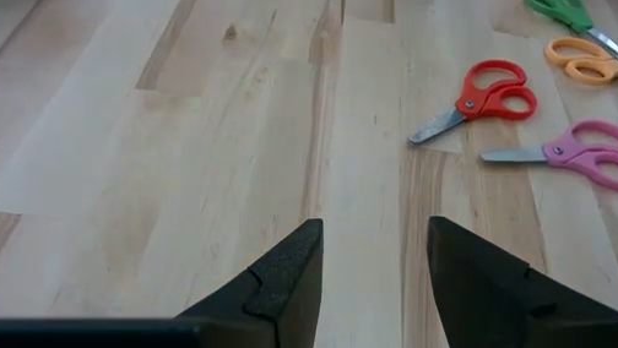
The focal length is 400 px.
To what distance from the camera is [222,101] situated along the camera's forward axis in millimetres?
262

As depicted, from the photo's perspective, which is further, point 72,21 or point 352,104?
point 72,21

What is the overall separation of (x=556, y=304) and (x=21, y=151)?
0.868 feet

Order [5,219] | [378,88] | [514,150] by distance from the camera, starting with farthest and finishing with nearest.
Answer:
[378,88] > [514,150] > [5,219]

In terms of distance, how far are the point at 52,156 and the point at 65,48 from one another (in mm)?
91

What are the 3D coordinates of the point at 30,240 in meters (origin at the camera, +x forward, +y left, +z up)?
(0.204, 0.135, -0.032)

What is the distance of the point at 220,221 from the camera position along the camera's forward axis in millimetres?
216

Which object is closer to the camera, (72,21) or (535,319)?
(535,319)

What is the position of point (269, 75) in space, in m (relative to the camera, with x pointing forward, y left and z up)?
(0.278, 0.027, 0.069)

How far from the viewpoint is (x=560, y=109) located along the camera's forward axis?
28.1cm

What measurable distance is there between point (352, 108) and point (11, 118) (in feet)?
0.67

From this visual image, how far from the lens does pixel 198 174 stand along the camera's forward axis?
9.07 inches

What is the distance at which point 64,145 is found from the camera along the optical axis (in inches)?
9.27

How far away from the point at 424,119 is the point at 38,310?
0.24m

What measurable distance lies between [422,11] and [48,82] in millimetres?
285

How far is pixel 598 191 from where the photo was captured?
243mm

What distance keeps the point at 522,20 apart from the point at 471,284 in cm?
35.1

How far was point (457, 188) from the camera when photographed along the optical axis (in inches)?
9.34

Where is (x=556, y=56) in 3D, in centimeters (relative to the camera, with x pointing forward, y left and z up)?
(30.7, -20.4, 9.6)

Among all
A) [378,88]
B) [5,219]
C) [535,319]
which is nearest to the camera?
[535,319]

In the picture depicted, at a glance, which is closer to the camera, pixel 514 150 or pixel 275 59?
pixel 514 150

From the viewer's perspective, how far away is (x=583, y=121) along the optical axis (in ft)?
0.89

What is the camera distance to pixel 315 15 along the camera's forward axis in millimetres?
319
